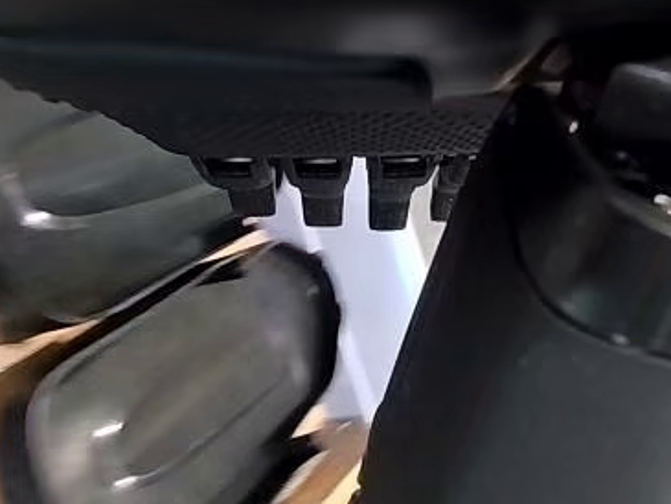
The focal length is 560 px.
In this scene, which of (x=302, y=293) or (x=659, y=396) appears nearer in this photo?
(x=659, y=396)

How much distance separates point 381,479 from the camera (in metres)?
0.075

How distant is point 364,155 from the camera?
0.094 m

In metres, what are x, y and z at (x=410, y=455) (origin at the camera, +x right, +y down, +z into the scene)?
(0.010, 0.026, 0.070)

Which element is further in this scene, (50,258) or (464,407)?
(50,258)

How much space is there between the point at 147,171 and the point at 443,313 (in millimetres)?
250

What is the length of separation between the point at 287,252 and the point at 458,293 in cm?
33.6

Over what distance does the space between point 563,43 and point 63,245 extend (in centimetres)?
24.8

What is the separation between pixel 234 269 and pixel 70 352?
0.108 m

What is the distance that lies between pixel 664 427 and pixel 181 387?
10.65 inches

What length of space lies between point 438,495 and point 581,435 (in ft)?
0.062

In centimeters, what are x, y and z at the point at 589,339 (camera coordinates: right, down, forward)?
(2.5, 0.9, 5.4)

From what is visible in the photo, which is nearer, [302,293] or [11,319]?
[11,319]

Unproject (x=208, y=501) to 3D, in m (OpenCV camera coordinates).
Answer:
(-0.064, 0.128, 0.289)

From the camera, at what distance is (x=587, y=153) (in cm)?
5.3

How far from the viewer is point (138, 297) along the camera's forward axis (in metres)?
0.293

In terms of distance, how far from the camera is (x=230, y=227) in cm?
34.1

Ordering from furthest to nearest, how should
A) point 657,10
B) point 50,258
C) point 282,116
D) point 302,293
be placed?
point 302,293 → point 50,258 → point 282,116 → point 657,10

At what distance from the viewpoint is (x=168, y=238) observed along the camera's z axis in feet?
0.967

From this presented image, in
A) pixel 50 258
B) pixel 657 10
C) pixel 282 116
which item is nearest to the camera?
pixel 657 10

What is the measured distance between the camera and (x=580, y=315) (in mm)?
54

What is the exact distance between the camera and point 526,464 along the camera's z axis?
6.1cm

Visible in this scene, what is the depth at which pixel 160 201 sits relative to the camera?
0.291 meters
